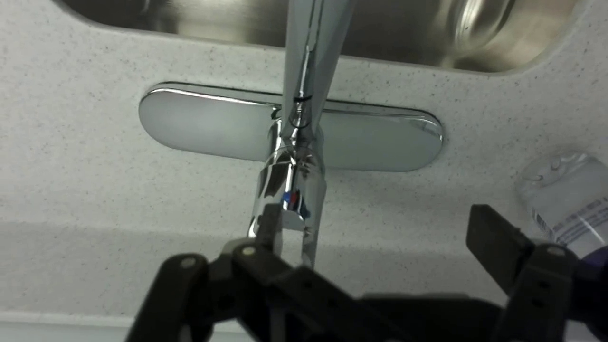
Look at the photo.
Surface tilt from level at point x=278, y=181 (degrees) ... 85
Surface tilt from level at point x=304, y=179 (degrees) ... 80
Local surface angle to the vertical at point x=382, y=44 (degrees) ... 51
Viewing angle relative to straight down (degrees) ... 36
